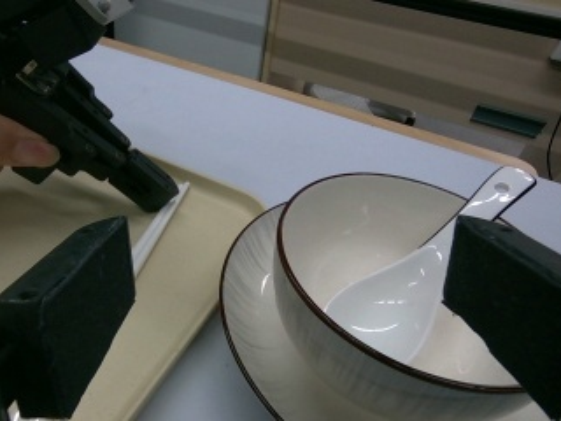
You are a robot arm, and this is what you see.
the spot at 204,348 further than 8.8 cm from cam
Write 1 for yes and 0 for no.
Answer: 1
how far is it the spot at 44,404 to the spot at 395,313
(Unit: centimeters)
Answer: 14.6 cm or so.
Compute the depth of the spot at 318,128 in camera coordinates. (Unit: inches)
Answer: It's 16.0 in away.
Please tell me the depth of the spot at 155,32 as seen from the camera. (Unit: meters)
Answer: 1.477 m or so.
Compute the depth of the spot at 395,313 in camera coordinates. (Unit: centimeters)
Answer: Looks like 17.4 cm.
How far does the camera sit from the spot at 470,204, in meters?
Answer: 0.186 m or so.
